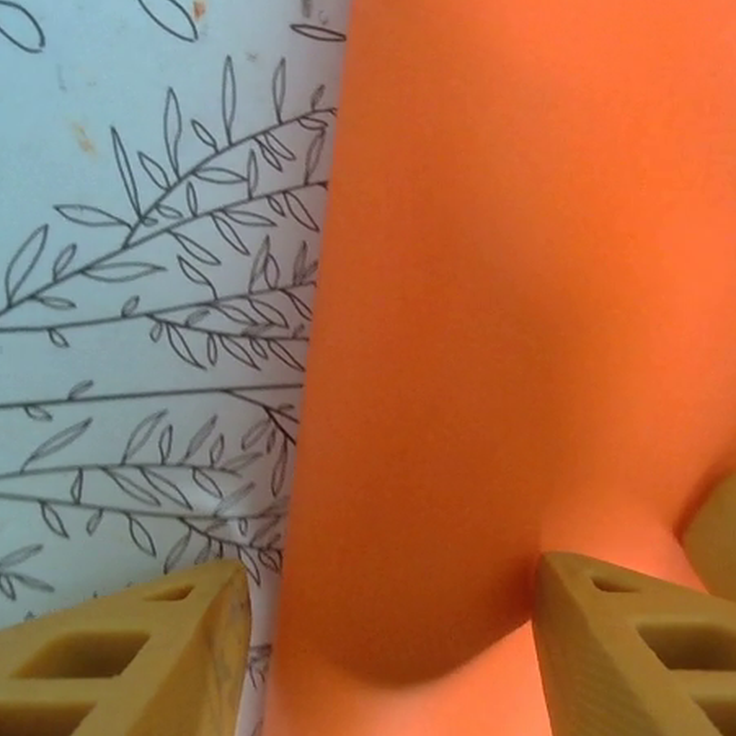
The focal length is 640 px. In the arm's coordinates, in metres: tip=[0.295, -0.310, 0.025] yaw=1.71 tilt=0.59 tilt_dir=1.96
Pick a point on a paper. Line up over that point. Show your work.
Paper: at (97, 134)
Where the gripper would land: (391, 587)
Gap right in the picture: about -0.029 m
Gap up in the picture: about 0.063 m
Picture right, in the arm's axes = (cos(yaw), sin(yaw)) = (cos(1.71), sin(1.71)) = (-0.139, 0.990)
Picture up, in the arm's axes = (-sin(yaw), cos(yaw)) = (-0.990, -0.139)
Move = gap right * picture right + gap up * picture up = -0.029 * (-0.139, 0.990) + 0.063 * (-0.990, -0.139) = (-0.058, -0.037) m
Goal = tip + move = (0.295, -0.310) + (-0.058, -0.037) = (0.237, -0.347) m
Length of the move = sqrt((-0.058)^2 + (-0.037)^2) = 0.069 m
Lined up before moving (within 0.02 m)? 0.069 >= 0.02, so no
